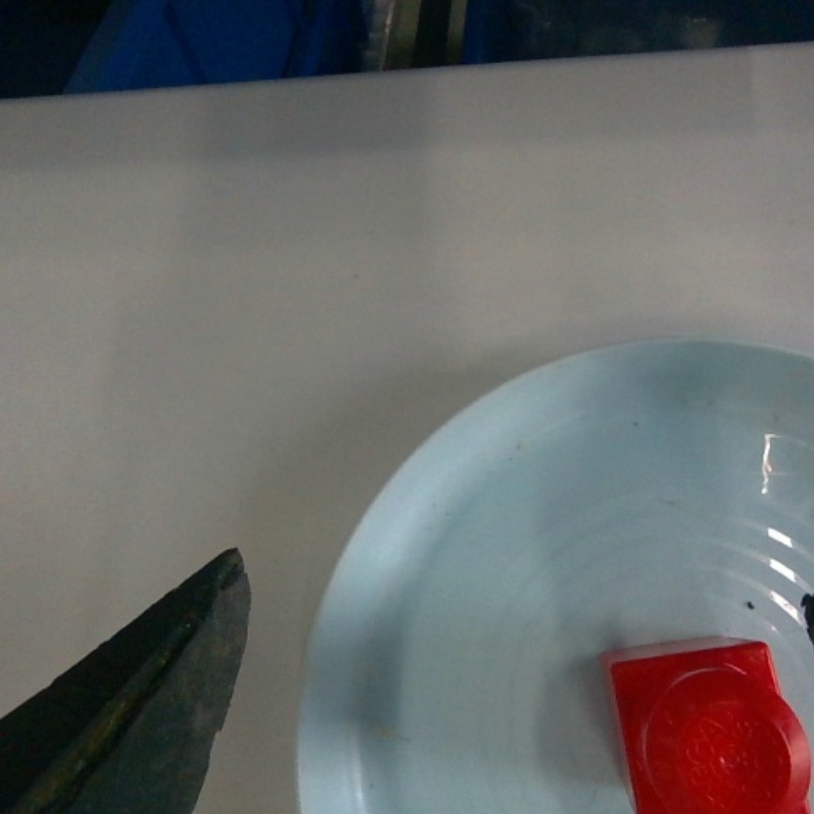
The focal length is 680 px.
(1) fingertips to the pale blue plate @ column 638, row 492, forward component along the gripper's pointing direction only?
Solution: About 6.5 cm.
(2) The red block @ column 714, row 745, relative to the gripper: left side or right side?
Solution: Right.
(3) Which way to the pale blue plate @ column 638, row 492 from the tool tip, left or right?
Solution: Right.
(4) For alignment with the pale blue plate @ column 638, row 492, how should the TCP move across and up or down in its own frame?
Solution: 3.4 cm right, 3.3 cm down.
